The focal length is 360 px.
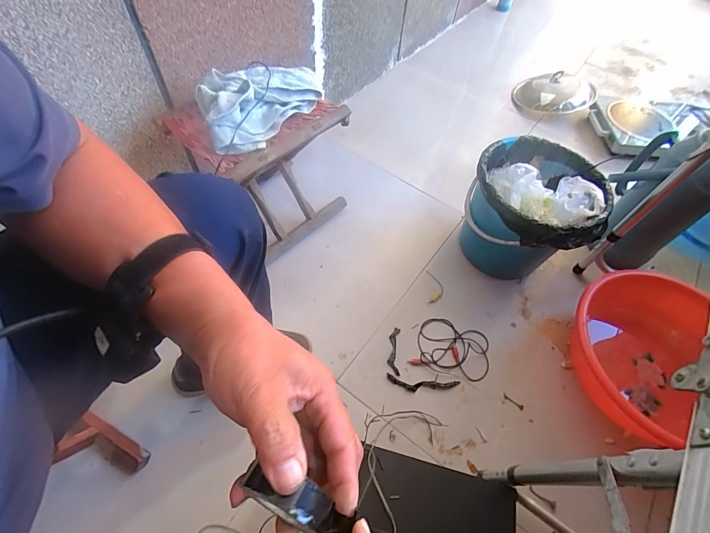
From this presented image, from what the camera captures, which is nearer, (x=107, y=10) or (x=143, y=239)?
(x=143, y=239)

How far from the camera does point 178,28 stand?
0.686 meters

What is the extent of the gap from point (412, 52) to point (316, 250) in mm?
975

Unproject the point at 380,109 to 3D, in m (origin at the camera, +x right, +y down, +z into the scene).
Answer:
(0.093, -0.579, 1.318)

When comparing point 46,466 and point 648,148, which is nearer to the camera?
point 46,466

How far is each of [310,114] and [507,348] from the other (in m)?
0.660

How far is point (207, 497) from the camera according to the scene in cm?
60.8

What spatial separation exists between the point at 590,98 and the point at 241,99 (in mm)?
1121

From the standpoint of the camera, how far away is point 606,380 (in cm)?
67.3

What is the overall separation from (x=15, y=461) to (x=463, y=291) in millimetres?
807

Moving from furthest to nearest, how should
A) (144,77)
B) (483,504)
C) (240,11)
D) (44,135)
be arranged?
(240,11) > (144,77) > (483,504) > (44,135)

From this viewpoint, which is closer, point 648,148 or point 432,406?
point 432,406

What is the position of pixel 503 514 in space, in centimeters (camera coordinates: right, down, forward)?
(22.1, 37.1, 53.3)

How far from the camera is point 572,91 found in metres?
1.176

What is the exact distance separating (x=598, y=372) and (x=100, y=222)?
0.810 metres

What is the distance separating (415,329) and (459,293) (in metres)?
0.151

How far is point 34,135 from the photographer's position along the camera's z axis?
227mm

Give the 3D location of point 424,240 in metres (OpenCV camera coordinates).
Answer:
(0.183, -0.069, 0.943)

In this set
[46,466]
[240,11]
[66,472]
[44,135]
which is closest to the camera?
[44,135]

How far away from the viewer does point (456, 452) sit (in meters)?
0.680

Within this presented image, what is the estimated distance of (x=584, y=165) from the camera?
0.778 metres

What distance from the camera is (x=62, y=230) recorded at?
265 mm

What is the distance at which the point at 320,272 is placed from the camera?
890 mm
